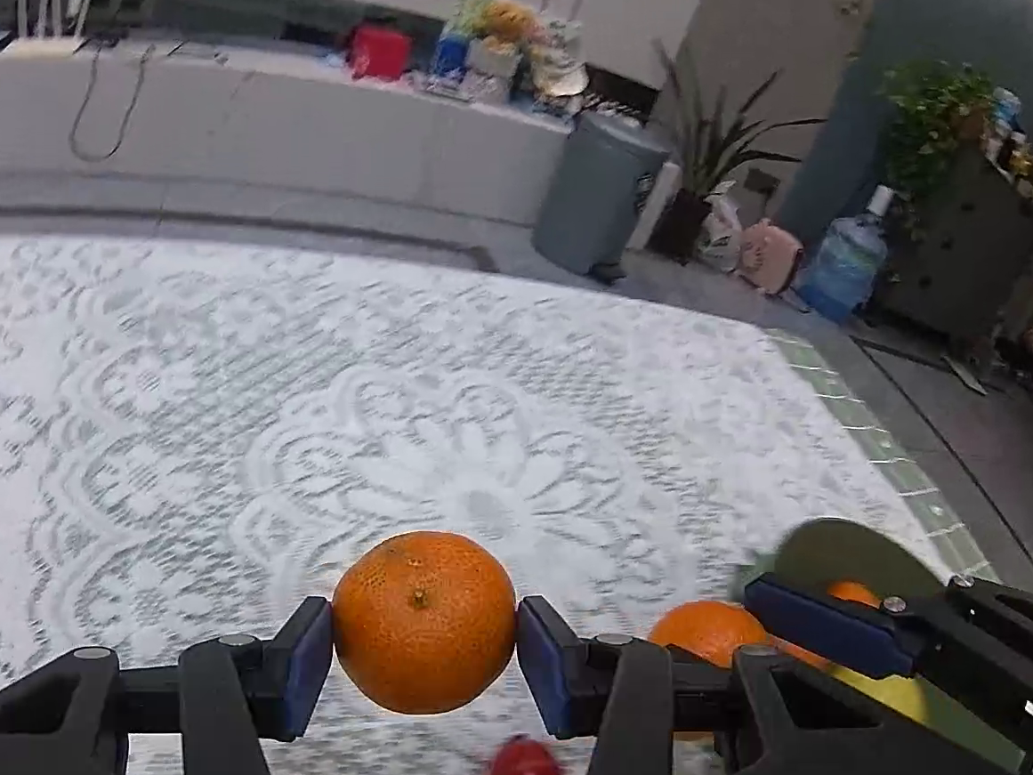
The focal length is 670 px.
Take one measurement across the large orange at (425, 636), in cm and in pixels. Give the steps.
True span ≈ 4.3 cm
Endpoints: (417, 532), (432, 712)
Apparent span = sqrt((432 - 417)^2 + (712 - 532)^2) = 181 px
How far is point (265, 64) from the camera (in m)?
1.405
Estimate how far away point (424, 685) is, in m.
0.142
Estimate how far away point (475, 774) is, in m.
0.246
